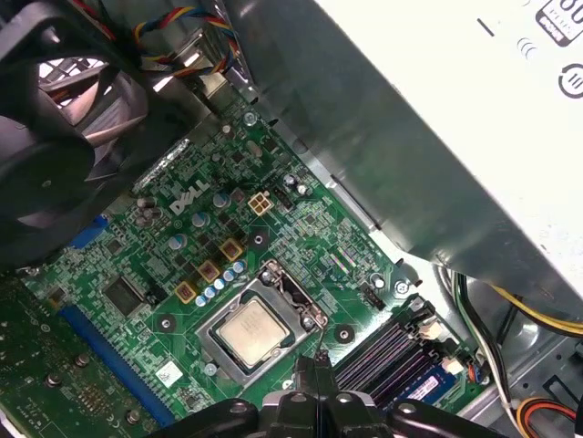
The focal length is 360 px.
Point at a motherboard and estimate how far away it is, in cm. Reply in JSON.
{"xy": [228, 266], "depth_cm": 21.1}
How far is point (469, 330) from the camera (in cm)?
21.7
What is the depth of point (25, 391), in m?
0.156
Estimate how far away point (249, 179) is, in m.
0.213
